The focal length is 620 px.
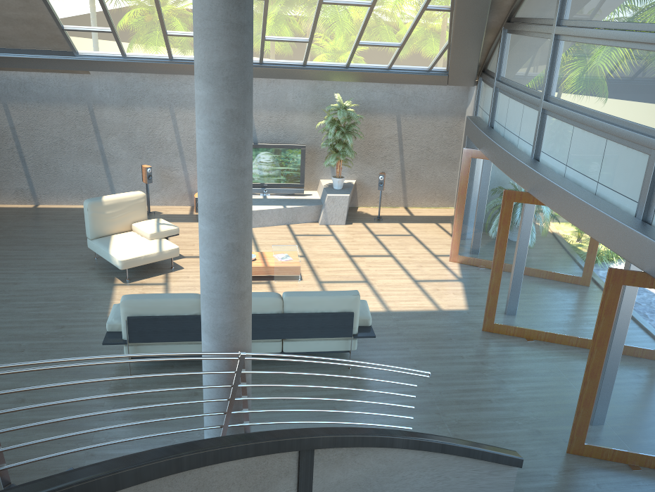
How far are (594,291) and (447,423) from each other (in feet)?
9.27

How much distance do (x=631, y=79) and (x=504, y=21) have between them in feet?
13.7

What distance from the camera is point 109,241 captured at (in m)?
9.67

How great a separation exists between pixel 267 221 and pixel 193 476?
9.38m

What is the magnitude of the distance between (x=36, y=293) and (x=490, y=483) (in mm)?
6903

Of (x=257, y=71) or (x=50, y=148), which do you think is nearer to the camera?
(x=257, y=71)

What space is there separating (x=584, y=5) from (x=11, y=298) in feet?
26.7

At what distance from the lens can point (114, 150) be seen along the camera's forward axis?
40.5ft

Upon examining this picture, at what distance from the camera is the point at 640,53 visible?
584 centimetres

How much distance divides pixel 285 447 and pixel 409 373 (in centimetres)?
264

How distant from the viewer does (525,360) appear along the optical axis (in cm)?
771

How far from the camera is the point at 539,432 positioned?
251 inches

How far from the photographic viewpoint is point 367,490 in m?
3.89

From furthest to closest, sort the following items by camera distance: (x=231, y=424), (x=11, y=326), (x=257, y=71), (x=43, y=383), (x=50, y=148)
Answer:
(x=50, y=148)
(x=257, y=71)
(x=11, y=326)
(x=43, y=383)
(x=231, y=424)

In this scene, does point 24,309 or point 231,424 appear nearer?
point 231,424

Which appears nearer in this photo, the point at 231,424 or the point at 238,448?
the point at 238,448

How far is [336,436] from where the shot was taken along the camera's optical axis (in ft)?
11.3

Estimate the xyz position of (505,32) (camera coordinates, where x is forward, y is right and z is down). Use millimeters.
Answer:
(9811, 2805, -3357)

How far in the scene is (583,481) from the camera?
570cm

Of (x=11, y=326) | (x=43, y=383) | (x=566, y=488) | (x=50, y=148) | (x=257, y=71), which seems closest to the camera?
(x=566, y=488)

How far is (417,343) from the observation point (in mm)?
8000

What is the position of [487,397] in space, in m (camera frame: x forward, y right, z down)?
(6.92, 1.78, 1.69)

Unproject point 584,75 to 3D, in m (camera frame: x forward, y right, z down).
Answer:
(6.86, 2.85, -1.88)
